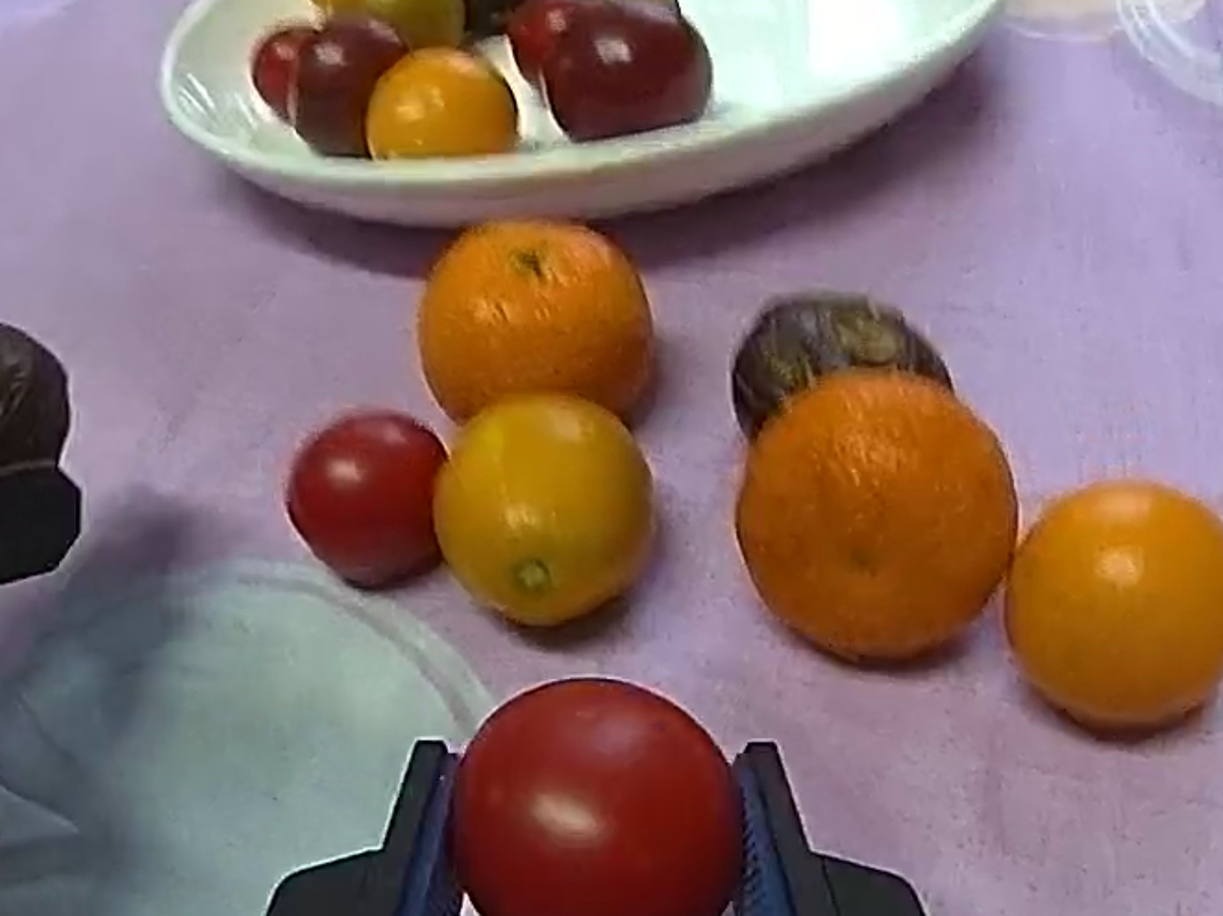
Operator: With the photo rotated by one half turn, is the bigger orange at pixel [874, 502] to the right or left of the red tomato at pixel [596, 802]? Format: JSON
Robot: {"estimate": "left"}
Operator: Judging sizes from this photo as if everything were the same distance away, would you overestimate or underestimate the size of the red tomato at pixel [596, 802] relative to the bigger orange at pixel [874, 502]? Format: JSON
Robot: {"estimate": "overestimate"}
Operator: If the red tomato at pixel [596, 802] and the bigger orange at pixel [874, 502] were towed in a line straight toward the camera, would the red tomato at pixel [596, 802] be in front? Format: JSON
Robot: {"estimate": "yes"}
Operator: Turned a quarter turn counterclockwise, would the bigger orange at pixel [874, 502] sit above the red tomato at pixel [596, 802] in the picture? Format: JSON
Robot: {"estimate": "yes"}
